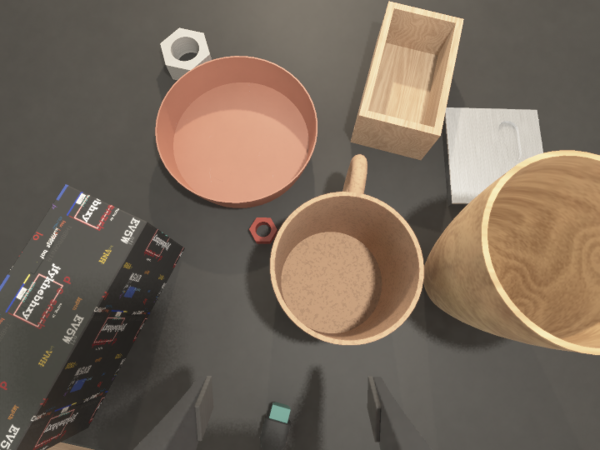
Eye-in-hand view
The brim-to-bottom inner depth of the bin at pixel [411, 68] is 4.0 cm.
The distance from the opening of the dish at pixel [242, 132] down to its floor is 2.8 cm.
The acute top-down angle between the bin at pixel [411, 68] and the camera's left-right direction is 75°.
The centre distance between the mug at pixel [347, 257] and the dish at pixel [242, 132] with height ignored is 14.0 cm.
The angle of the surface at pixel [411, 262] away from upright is 0°.
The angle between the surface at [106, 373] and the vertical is 0°.
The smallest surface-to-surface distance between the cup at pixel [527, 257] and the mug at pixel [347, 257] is 1.4 cm.
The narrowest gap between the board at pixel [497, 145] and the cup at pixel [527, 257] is 2.9 cm.
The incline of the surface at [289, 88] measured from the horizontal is 80°.
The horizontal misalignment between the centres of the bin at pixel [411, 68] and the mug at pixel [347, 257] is 17.8 cm.
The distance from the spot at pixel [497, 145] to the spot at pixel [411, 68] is 10.2 cm.
